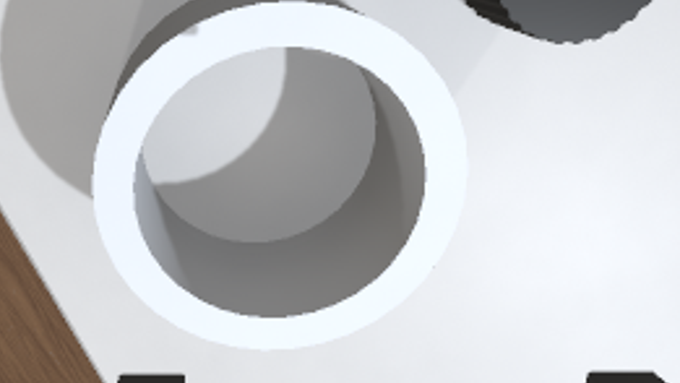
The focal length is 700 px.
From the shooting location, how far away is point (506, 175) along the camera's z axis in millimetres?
253

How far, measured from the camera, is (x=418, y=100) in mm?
184

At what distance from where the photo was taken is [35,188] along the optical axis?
0.217 metres

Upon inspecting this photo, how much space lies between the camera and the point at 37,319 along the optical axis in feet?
3.361

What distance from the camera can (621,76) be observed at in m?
0.248

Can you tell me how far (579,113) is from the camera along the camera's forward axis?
0.250 meters

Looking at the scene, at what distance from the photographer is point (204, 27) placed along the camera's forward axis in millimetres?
164
